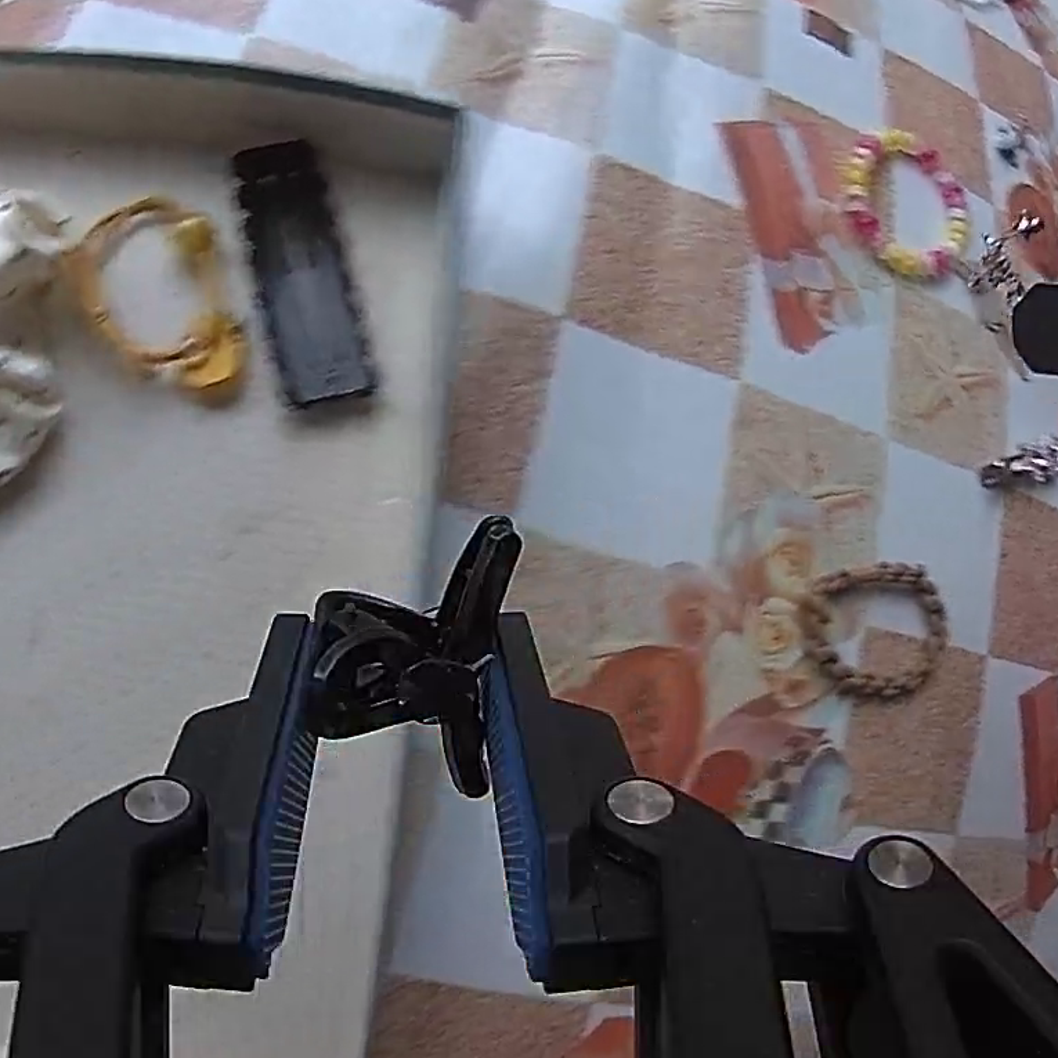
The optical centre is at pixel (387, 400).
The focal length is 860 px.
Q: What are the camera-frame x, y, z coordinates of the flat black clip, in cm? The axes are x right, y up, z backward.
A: (-2.8, 3.8, -23.7)
